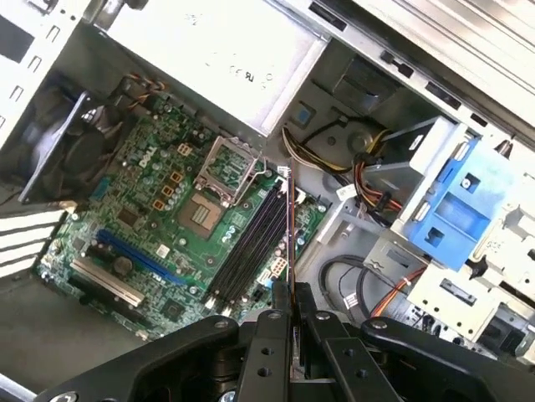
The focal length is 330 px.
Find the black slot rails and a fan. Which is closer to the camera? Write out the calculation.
Black slot rails: at (249, 244), depth ≈ 36.7 cm
Fan: at (71, 154), depth ≈ 25.1 cm
Depths: 25.1 < 36.7
Answer: fan
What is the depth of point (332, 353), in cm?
9.0
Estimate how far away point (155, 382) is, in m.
0.086
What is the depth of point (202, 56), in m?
0.221
